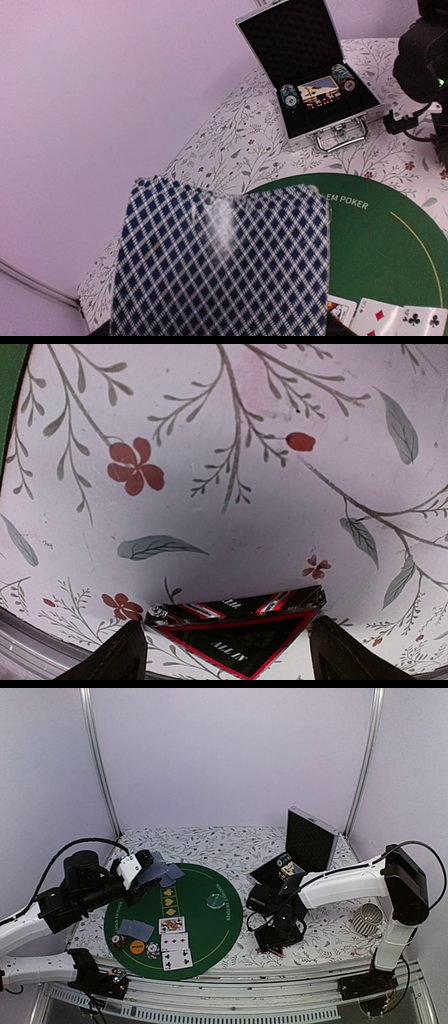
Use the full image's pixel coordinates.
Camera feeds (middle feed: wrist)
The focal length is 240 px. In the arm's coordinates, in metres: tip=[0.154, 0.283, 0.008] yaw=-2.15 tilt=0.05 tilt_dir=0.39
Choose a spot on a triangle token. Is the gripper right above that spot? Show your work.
Triangle token: at (238, 631)
Going straight down, the gripper lands at: (228, 632)
Gap right in the picture ≈ 0.005 m
Gap up in the picture ≈ 0.011 m
Picture right, in the arm's axes = (cos(yaw), sin(yaw)) = (cos(-2.15), sin(-2.15)) = (-0.547, -0.837)
Picture up, in the arm's axes = (-sin(yaw), cos(yaw)) = (0.837, -0.547)
Move = gap right × picture right + gap up × picture up = 0.005 × (-0.547, -0.837) + 0.011 × (0.837, -0.547) = (0.006, -0.010) m
Goal = tip + move = (0.154, 0.283) + (0.006, -0.010) = (0.160, 0.273) m
Distance to move = √(0.006² + (-0.010)²) = 0.012 m
Lined up (within 0.02 m)? 0.012 < 0.02, so yes
